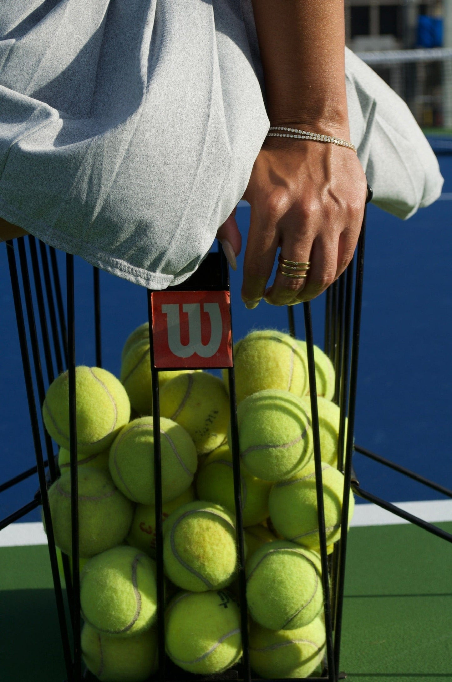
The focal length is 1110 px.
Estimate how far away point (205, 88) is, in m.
0.689
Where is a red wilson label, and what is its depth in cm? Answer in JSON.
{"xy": [191, 329], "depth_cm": 79.8}
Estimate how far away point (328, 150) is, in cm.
74.1
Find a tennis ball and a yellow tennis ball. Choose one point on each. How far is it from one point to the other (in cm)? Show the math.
Tennis ball: pixel (142, 460), depth ~ 83.6 cm
Yellow tennis ball: pixel (274, 434), depth ~ 82.0 cm
Offset in the image plane ~ 10.1 cm
Depth offset = 83.6 - 82.0 = 1.6 cm
Total distance = sqrt(offset in the image plane**2 + depth offset**2) = sqrt(10.1**2 + 1.6**2) = 10.2 cm
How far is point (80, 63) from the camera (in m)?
0.706
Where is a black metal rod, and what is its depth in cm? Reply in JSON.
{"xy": [348, 433], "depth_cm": 83.1}
